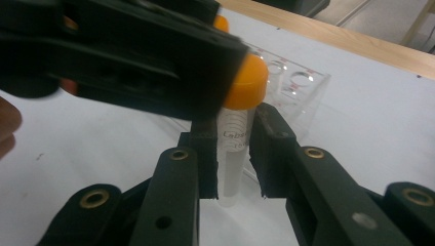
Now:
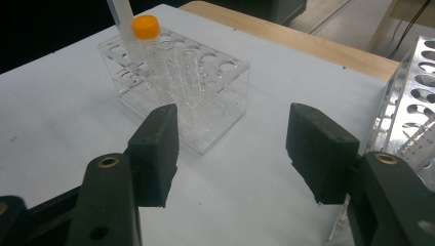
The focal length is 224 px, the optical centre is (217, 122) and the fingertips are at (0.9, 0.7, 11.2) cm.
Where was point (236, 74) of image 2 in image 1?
[314, 91]
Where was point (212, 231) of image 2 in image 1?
out of view
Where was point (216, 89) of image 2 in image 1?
[296, 112]
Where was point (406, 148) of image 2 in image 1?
out of view
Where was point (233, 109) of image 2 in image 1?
[300, 131]
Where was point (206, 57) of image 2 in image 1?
[272, 67]
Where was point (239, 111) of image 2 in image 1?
[301, 130]
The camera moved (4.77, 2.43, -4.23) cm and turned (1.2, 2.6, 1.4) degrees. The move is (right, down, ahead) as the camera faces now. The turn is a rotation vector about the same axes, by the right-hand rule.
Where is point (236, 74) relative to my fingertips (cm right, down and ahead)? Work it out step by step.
Same point in image 1: (314, 91)
Lens distortion: small
Corrected for the turn = (314, 91) rotated by (-1.2, -2.6, -1.4) degrees = (301, 94)
Shift in x = 301 - 236 = 65 px
Pixels from centre = 301 - 217 = 84 px
Depth = (focal length · move right - pixels from centre · move ahead) / shift = (224 · 4.77 - 84 · (-4.23)) / 65 = (1068.48 - (-355.32)) / 65 = 1423.8 / 65 = 21.9 cm
Right of the camera = (x - centre x) · depth / focal length = (236 - 217) · 21.9 / 224 = 1.9 cm
Down from the camera = (y - centre y) · depth / focal length = (74 - 122) · 21.9 / 224 = -4.7 cm
Offset = (right, down, depth) - fingertips = (1.9, -4.7, 21.9) - (0.9, 0.7, 11.2) = (1.0, -5.4, 10.7) cm
Would closing now pinch that exact spot? no
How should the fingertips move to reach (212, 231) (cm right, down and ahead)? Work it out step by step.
Same point in image 1: out of view, so can't triangulate
Depth ≈ 18.8 cm
Right of the camera = (x - centre x) · depth / focal length = (212 - 217) · 18.8 / 224 = -0.4 cm
Down from the camera = (y - centre y) · depth / focal length = (231 - 122) · 18.8 / 224 = 9.1 cm
Offset = (right, down, depth) - fingertips = (-0.4, 9.1, 18.8) - (0.9, 0.7, 11.2) = (-1.3, 8.4, 7.6) cm
Would closing now pinch that exact spot? no
